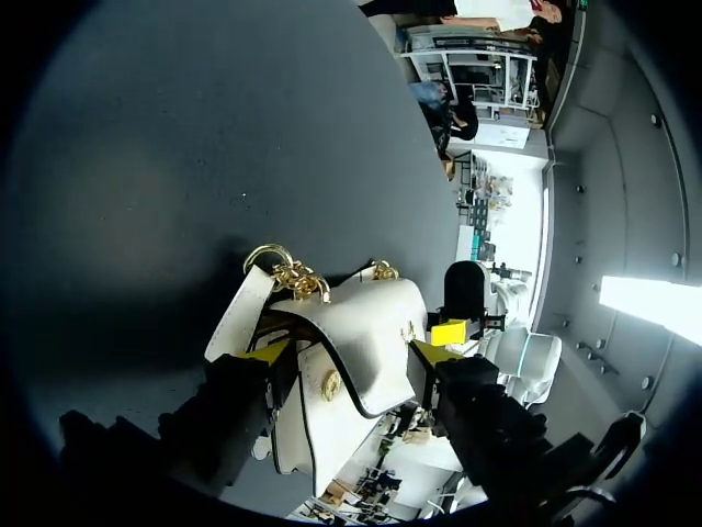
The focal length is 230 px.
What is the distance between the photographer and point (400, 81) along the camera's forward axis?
279 millimetres

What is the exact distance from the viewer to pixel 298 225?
0.15 metres

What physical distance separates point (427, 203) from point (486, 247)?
5096 mm

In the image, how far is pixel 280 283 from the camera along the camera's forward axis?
0.12m

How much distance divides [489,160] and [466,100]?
196.9 centimetres

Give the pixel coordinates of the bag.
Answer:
(366, 324)

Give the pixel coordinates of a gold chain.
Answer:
(293, 273)

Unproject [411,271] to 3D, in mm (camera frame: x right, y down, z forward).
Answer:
(117, 20, 436)

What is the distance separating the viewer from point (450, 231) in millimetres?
925

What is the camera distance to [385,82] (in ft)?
0.77

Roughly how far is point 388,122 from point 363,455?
461.9cm

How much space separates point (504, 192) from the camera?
458.1 cm

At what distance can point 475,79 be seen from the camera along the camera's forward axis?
2.33 m

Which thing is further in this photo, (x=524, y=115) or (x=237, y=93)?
(x=524, y=115)

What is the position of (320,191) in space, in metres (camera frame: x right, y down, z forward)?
(-0.023, -0.053, 0.169)

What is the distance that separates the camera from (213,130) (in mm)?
87

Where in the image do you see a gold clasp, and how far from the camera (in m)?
[330,384], 0.121 m

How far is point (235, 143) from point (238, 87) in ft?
0.11

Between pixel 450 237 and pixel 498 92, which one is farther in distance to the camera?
pixel 498 92

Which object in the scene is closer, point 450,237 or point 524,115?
point 450,237
